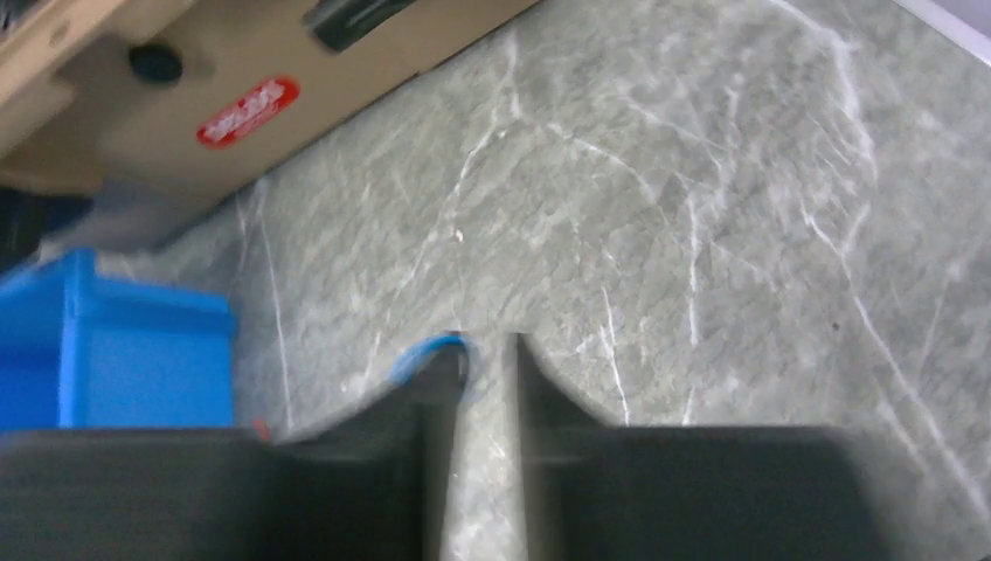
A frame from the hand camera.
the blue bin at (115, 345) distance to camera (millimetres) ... 301
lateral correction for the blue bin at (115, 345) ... left
